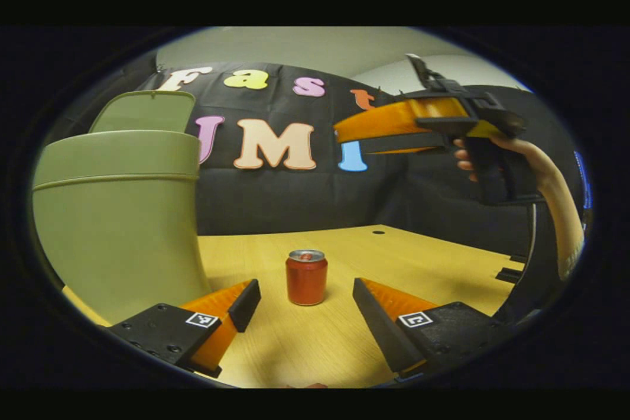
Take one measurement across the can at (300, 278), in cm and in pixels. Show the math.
True size ~ 5.7 cm
Endpoints: (286, 278), (327, 278)
Size in the image = 327 - 286 = 41 px
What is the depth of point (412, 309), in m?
0.082
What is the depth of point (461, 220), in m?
0.684
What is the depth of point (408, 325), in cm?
6.1
